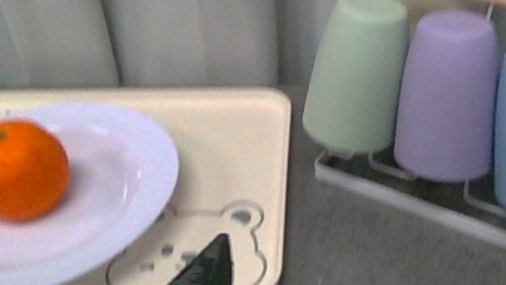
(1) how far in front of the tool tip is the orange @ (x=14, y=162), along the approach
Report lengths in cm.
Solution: 28.6 cm
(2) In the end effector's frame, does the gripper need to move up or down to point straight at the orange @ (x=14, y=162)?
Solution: down
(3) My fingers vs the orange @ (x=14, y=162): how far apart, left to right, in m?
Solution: 0.247 m to the left
